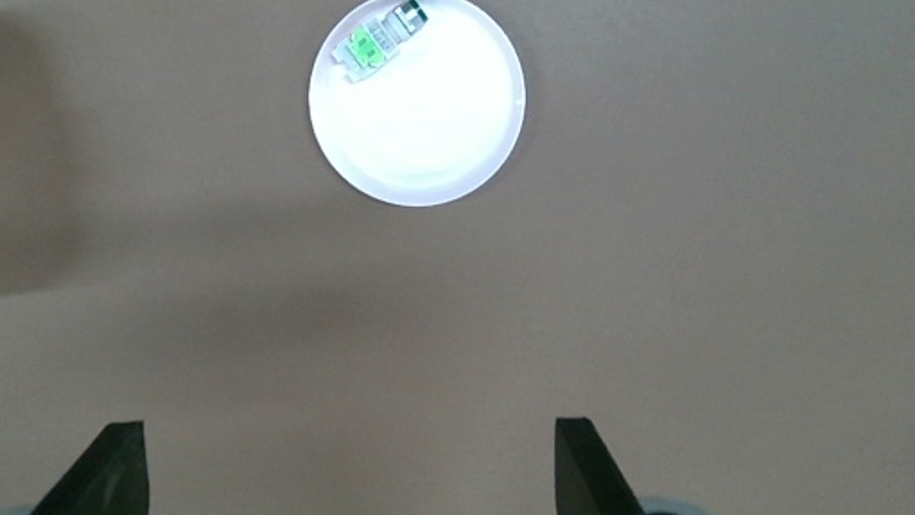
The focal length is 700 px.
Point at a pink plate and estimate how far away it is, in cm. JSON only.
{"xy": [438, 133], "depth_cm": 60.5}
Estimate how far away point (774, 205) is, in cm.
60.7
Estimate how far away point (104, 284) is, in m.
0.642
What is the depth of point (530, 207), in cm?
61.6
